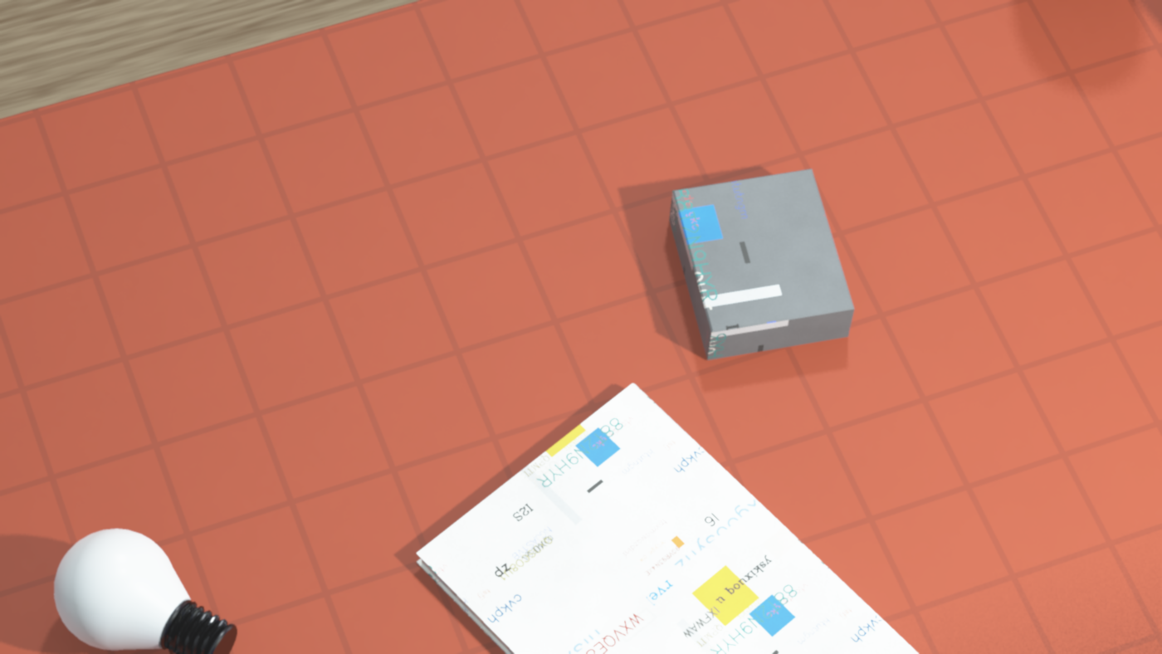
Does the bulb located at [133, 598] lie beyond 0.7m of the camera? -> yes
depth of the box located at [760, 264]
I need it in meters. Use a full sentence. -> The box located at [760, 264] has a depth from the camera of 1.52m.
The spot at [1103, 229]: more than 2.6m from the lens or not? -> no
In the actual world, the spot at [987, 111] is how far from the bulb located at [133, 598]? I need it in meters. Use a full sentence. -> The segment joining the spot at [987, 111] and the bulb located at [133, 598] has a length of 0.52m.
Is the spot at [646, 162] nearer than 3.4m to the camera or not? -> yes
is the camera less than 0.71m away from the spot at [525, 208] -> no
